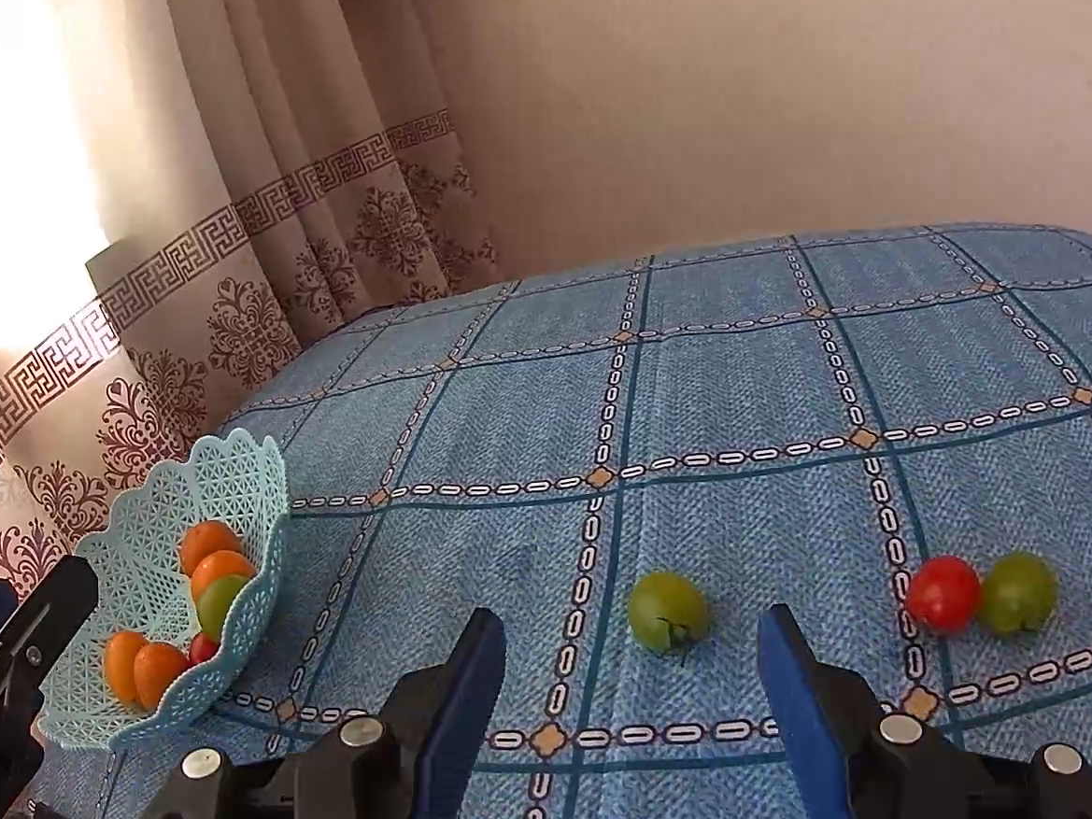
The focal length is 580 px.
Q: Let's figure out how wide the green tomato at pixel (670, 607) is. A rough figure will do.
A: 3 cm
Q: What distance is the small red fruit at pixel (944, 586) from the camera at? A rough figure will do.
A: 17 cm
